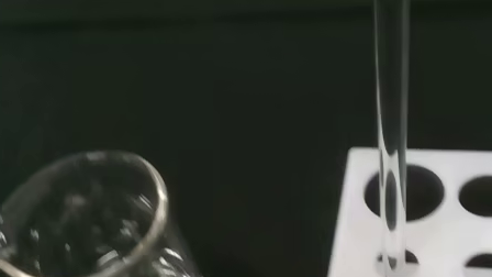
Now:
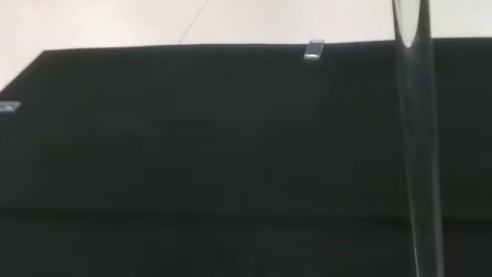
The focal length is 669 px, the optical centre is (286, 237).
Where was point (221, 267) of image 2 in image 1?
[176, 78]
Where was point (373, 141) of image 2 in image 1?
out of view
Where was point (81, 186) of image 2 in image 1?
out of view
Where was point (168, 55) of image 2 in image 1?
out of view
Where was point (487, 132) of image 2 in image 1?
out of view
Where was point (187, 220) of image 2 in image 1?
[137, 28]
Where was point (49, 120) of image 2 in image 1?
out of view
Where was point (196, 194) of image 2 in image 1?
out of view
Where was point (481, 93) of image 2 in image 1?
out of view
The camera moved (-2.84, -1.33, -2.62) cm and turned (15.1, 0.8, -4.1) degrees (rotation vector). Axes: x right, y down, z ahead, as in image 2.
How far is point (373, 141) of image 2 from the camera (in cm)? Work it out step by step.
In image 1: out of view, so can't triangulate
Depth ~ 60.7 cm
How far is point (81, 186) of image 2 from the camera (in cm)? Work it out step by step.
In image 1: out of view, so can't triangulate
Depth ~ 59.5 cm
